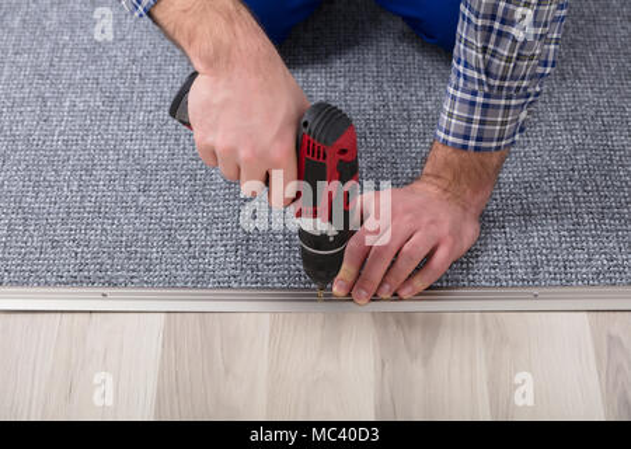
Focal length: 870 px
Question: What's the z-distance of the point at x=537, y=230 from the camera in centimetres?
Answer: 84.4

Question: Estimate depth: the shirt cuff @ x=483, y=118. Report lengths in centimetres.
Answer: 75.8

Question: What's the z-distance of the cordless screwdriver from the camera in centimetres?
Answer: 64.5

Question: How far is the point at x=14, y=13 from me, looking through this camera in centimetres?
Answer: 98.9

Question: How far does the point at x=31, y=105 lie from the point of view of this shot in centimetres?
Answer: 92.1

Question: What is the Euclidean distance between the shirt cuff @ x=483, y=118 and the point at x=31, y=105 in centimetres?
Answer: 47.8

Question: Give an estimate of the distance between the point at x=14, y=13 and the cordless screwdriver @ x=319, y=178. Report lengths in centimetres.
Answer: 53.0

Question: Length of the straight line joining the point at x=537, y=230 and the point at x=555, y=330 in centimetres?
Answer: 10.2

